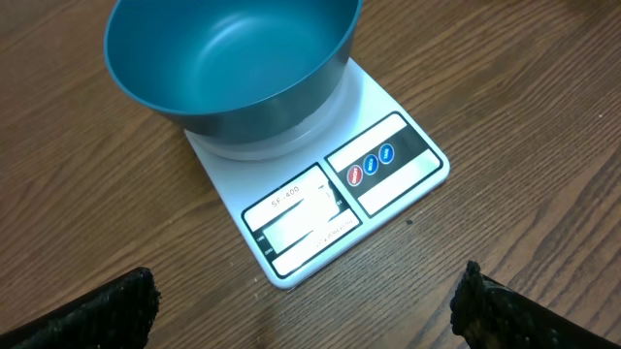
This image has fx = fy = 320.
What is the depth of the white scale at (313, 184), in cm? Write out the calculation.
True span ≈ 15.2 cm
Edge pixels: (231, 214), (406, 111)
Span in the image = √((406 − 231)² + (214 − 111)²) = 203 px
Distance from the camera = focal length × true span ÷ span in the image = 320 × 15.2 ÷ 203 = 24.0 cm
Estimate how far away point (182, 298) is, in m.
0.229
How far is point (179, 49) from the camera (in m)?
0.256
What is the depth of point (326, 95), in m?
0.203
